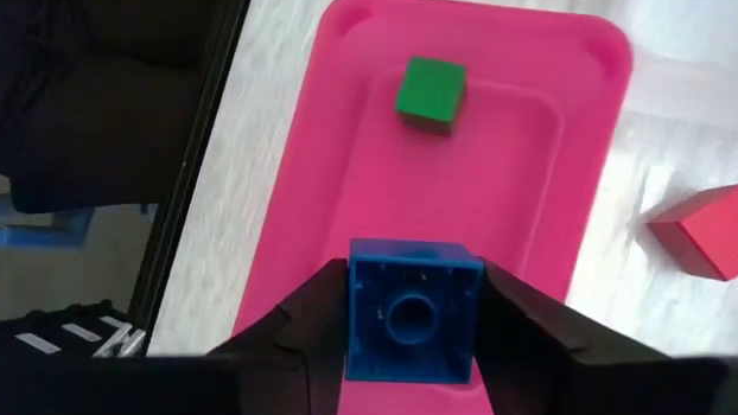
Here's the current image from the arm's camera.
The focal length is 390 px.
| the surface at (229,197) observed depth | 0.260 metres. |
| range the surface at (501,261) to the surface at (229,197) | 0.177 metres. |
| larger camera distance the surface at (576,16) or the surface at (725,302) | The surface at (725,302). |
| the surface at (266,189) depth from viewpoint | 0.253 metres. |
| Distance (the surface at (725,302), the surface at (304,145)) | 0.216 metres. |
| the surface at (566,63) camera range | 0.175 metres. |
| depth at the surface at (501,261) | 0.212 metres. |
| viewer distance to the surface at (304,145) | 0.185 metres. |
